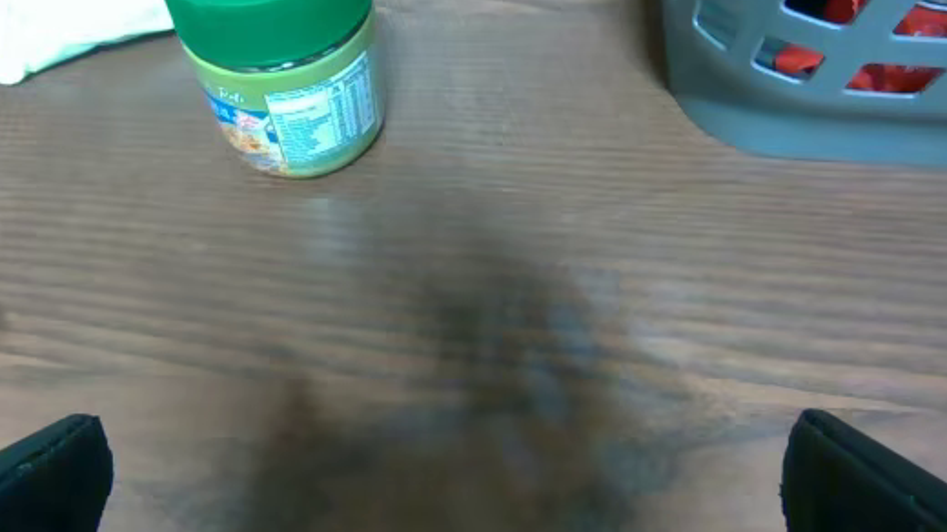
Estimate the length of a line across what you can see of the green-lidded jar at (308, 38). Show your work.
True span: about 6.1 cm
Edge pixels: (187, 49), (374, 33)
Span in the image = sqrt((374 - 187)^2 + (49 - 33)^2) = 188 px
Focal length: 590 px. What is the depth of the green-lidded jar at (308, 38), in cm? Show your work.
Distance from the camera = focal length * true span / span in the image = 590 * 6.1 / 188 = 19.1 cm
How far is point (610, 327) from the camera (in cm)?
19.6
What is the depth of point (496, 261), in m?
0.211
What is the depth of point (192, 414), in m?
0.190
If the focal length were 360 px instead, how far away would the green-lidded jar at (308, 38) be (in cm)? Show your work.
Distance from the camera = focal length * true span / span in the image = 360 * 6.1 / 188 = 11.7 cm
